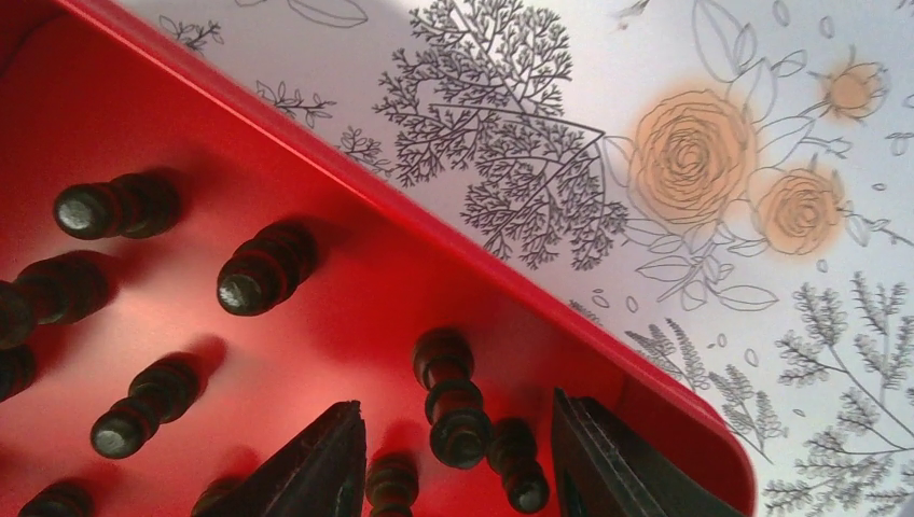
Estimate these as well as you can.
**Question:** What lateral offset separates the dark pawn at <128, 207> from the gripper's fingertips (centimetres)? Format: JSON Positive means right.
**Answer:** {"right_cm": -7.3}

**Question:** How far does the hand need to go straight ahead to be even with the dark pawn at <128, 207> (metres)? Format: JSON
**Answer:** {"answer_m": 0.020}

